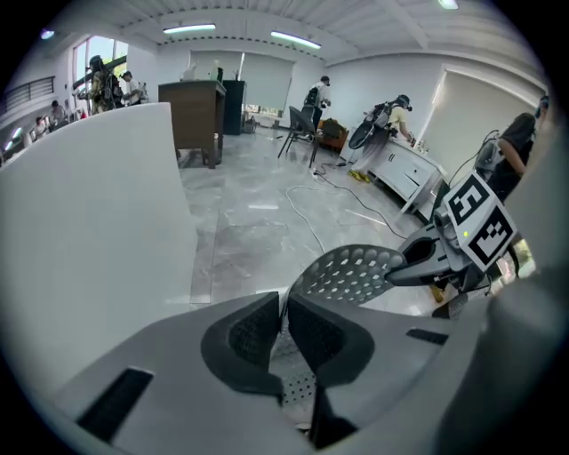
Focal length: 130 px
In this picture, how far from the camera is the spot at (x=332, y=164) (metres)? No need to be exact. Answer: ~2.0 m
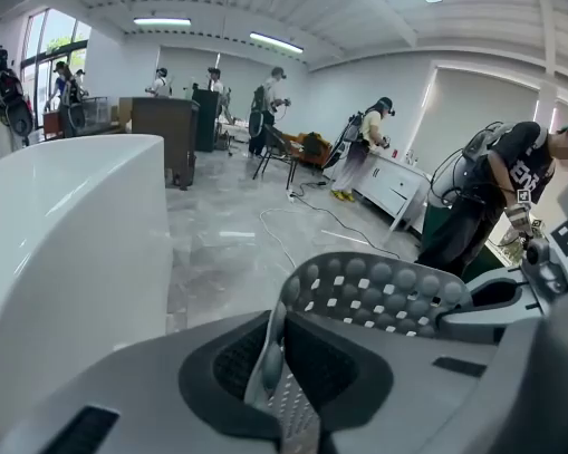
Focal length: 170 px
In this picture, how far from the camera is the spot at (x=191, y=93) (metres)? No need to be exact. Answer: ~1.1 m
